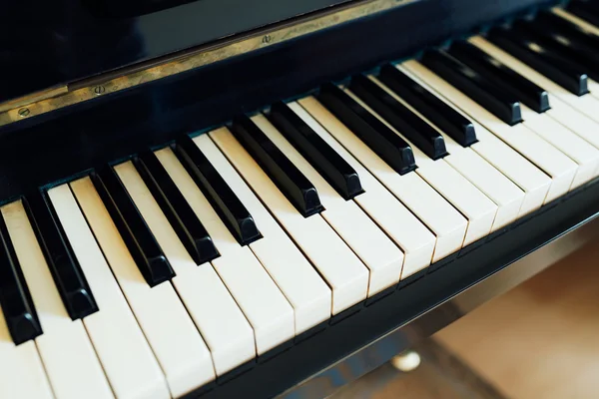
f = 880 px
[request] Can you tell how far the white key at (200, 285) is from the camera? Roughly is fine. Reply in plain English.
[reply] Depth: 18 in.
[request] Can you tell how far the black key at (60, 256) is from the camera? Roughly is fine. Reply in plain English.
[reply] Depth: 18 in.
[request] Can you tell how far pixel (133, 267) is from the camera? Roughly is fine. Reply in plain English.
[reply] Depth: 18 in.
[request] Can you tell how far pixel (588, 153) is from the camera? Roughly is fine. Reply in plain English.
[reply] Depth: 21 in.
[request] Can you tell how far pixel (266, 106) is from the camera? Roughly is fine. Reply in plain English.
[reply] Depth: 22 in.
[request] Can you tell how far pixel (41, 91) is from the camera? Roughly is fine. Reply in plain English.
[reply] Depth: 18 in.
[request] I'm wondering how far the white key at (200, 285) is from the black key at (60, 256). Roughly is fine. Reply in plain English.
[reply] It comes to 3 in.
